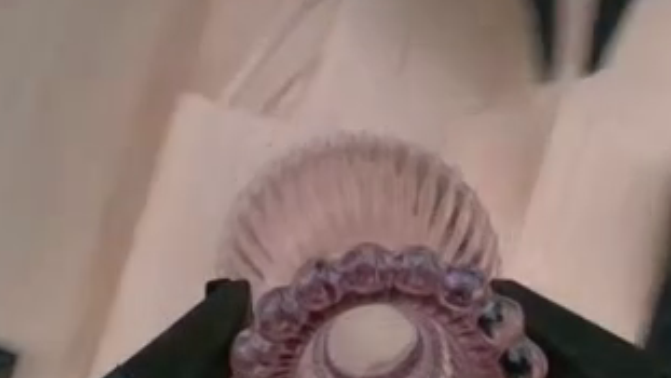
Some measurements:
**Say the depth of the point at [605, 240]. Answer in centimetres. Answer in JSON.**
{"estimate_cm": 27.4}

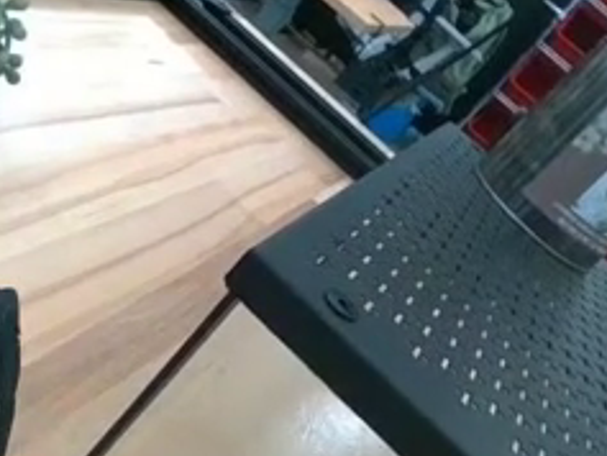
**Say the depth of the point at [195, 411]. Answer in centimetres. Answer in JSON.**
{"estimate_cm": 36.8}

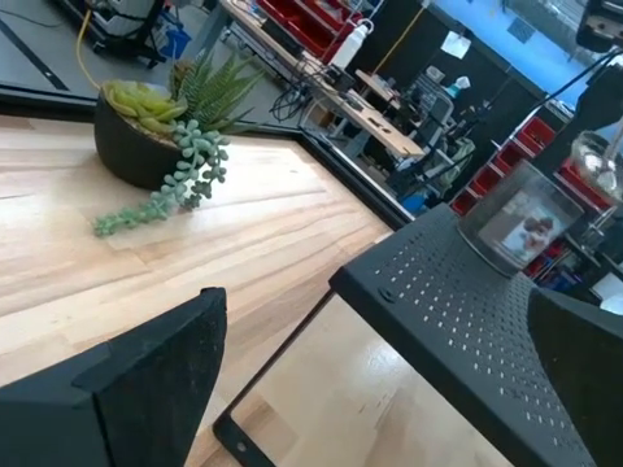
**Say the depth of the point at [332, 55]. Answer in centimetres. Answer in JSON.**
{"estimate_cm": 267.6}

